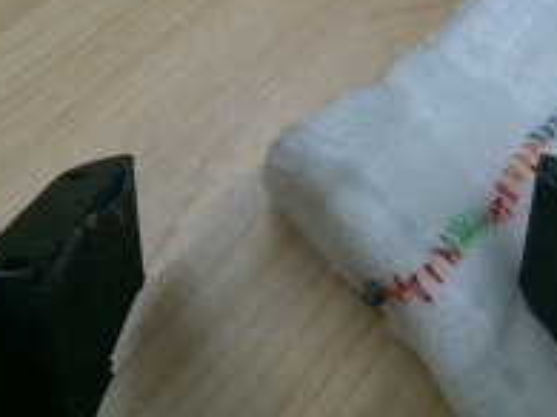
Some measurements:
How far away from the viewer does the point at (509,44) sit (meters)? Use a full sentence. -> From the viewpoint of this photo, the point at (509,44) is 0.111 meters away.
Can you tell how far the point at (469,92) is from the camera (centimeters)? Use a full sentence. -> The distance between the lens and the point at (469,92) is 10.5 centimeters.
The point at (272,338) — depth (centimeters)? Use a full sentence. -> In this image, the depth of the point at (272,338) is roughly 10.9 centimeters.
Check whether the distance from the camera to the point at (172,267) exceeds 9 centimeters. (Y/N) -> Y
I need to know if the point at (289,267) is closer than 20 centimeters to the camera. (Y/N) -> Y
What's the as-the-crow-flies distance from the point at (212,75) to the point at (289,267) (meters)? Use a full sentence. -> In the real scene, the point at (212,75) and the point at (289,267) are separated by 0.045 meters, point to point.
